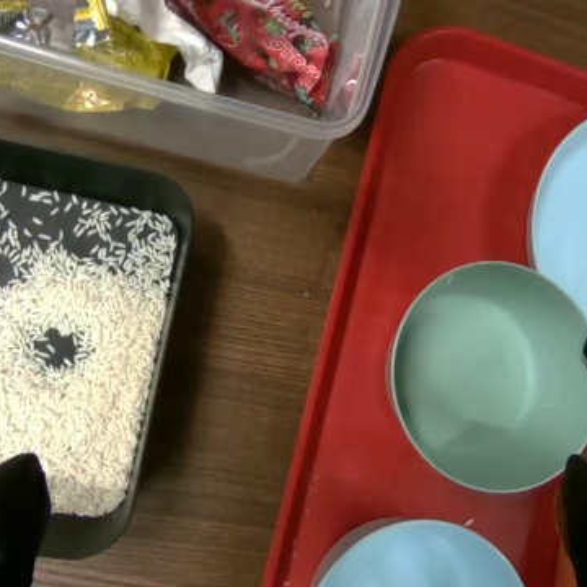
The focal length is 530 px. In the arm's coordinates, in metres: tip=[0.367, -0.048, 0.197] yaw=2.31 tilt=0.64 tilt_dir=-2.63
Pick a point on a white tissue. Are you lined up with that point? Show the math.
White tissue: pixel (178, 30)
Where the gripper would land if lowered vertically: (243, 413)
Offset right in the picture ≈ -0.042 m
Offset up in the picture ≈ 0.205 m
Picture right, in the arm's axes = (cos(yaw), sin(yaw)) = (cos(2.31), sin(2.31)) = (-0.674, 0.739)
Picture up, in the arm's axes = (-sin(yaw), cos(yaw)) = (-0.739, -0.674)
Move = offset right · picture right + offset up · picture up = -0.042 · (-0.674, 0.739) + 0.205 · (-0.739, -0.674) = (-0.123, -0.169) m
Target = tip + move = (0.367, -0.048) + (-0.123, -0.169) = (0.244, -0.217) m
Length of the move = √((-0.123)² + (-0.169)²) = 0.209 m
Lined up (within 0.02 m)? 0.209 ≥ 0.02, so no
